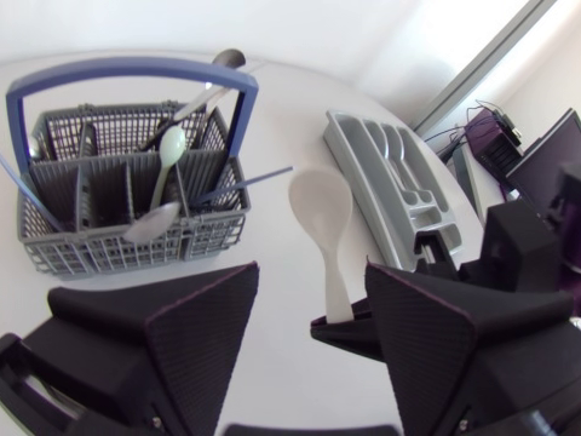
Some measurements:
Question: What's the camera's distance to pixel column 329, row 414?
Answer: 28.5 cm.

Question: i need the depth for pixel column 289, row 284
Answer: 36.2 cm.

Question: Which is the more distant of pixel column 329, row 165 and pixel column 101, row 327?
Answer: Pixel column 329, row 165.

Question: I want to know how far pixel column 392, row 293 is from pixel column 329, row 414.
Answer: 30.9 cm.

Question: Roughly how much farther back than pixel column 392, row 293 is pixel column 270, row 319?
Answer: 24.6 cm.

Question: depth of pixel column 159, row 155
Answer: 23.3 cm.

Question: How far is pixel column 329, row 165 away from pixel column 289, row 284?
Answer: 26.3 cm.

